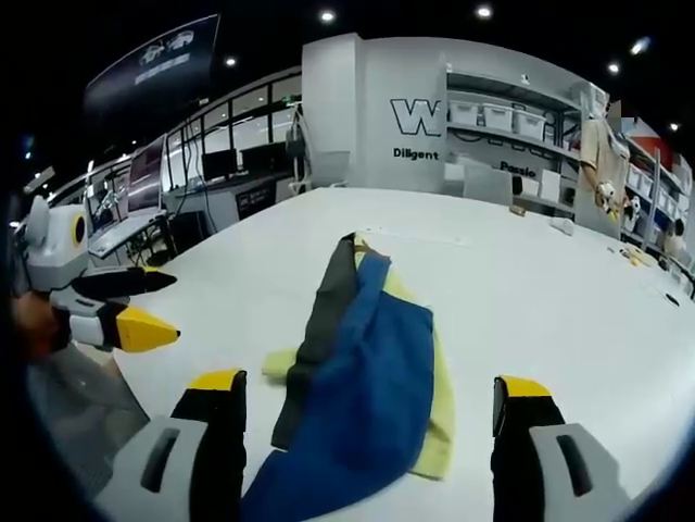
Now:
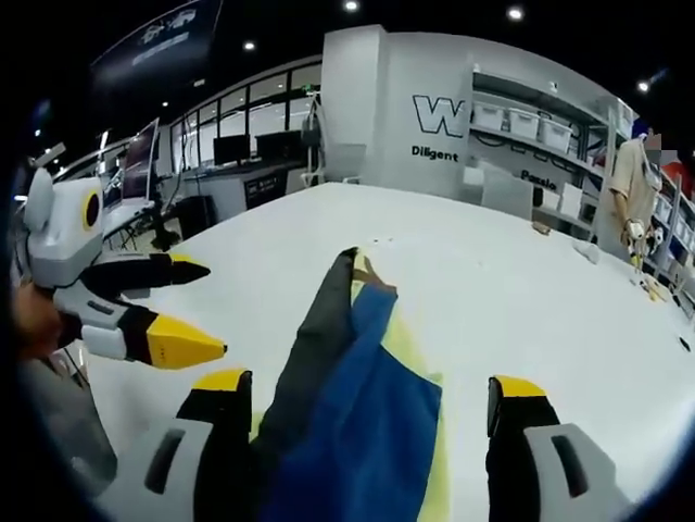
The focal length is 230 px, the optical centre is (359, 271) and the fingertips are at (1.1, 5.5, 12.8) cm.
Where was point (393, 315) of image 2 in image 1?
[390, 272]
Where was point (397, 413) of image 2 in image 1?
[401, 327]
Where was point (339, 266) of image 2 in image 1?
[342, 247]
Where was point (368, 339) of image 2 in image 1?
[372, 287]
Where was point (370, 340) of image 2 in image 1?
[374, 288]
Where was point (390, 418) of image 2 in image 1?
[396, 333]
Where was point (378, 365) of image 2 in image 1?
[381, 302]
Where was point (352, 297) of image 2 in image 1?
[356, 263]
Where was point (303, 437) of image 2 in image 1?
[330, 357]
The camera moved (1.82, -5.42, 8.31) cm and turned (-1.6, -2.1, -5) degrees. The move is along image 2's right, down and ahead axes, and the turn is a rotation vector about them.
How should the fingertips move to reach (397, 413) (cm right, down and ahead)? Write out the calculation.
In image 1: (401, 327)
Lens distortion: too large to triangulate
Depth by eye ~ 16.2 cm
Right of the camera ~ 3.2 cm
Down from the camera ~ 11.7 cm
From the fingertips = (right, down, depth) - fingertips = (3.2, 11.7, 16.2) - (1.1, 5.5, 12.8) = (2.1, 6.2, 3.4) cm
Is that point where the fingertips would close? no
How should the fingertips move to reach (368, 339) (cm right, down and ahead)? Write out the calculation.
In image 1: (372, 287)
Lens distortion: small
Corrected for the turn = (372, 287) rotated by (1.6, 2.1, 5) degrees = (379, 282)
Parallax in y = 282 - 339 = -57 px
Pixels from centre = 282 - 271 = 11 px
Depth = (focal length * move down - pixels from centre * move ahead) / parallax = (230 * (-5.42) - 11 * 8.31) / (-57) = (-1246.6 - 91.41) / (-57) = -1338.01 / (-57) = 23.5 cm
Right of the camera ~ 1.0 cm
Down from the camera ~ 7.1 cm
From the fingertips = (right, down, depth) - fingertips = (1.0, 7.1, 23.5) - (1.1, 5.5, 12.8) = (-0.1, 1.6, 10.7) cm
Is that point where the fingertips would close? no
